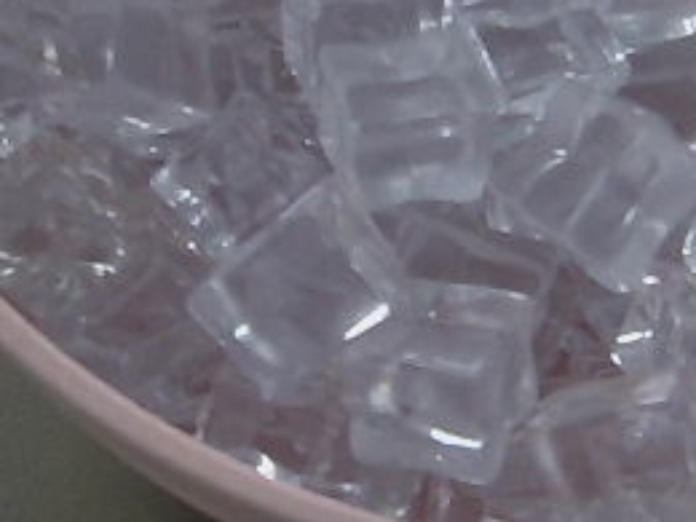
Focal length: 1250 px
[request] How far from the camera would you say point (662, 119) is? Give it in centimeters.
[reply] Point (662, 119) sits 20.6 cm from the camera.
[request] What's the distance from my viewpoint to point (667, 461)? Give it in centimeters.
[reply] Point (667, 461) is at a depth of 17.7 cm.
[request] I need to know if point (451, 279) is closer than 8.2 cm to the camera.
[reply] No.
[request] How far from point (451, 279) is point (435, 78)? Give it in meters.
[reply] A string stretched from point (435, 78) to point (451, 279) would measure 0.034 m.
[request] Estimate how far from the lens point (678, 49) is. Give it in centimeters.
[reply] Point (678, 49) appears at a camera distance of 21.7 cm.
